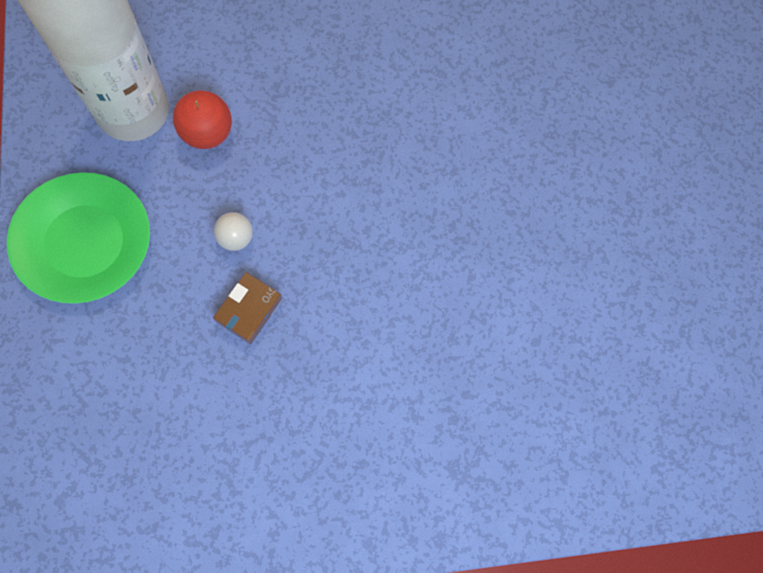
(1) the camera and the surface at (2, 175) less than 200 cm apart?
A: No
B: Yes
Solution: B
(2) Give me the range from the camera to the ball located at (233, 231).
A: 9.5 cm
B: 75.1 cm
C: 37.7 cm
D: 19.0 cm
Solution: B
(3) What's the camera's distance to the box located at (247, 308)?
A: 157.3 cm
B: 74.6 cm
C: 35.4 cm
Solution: B
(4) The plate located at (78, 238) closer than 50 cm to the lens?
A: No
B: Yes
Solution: A
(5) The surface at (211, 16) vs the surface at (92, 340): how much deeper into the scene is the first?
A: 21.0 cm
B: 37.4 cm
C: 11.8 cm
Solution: C
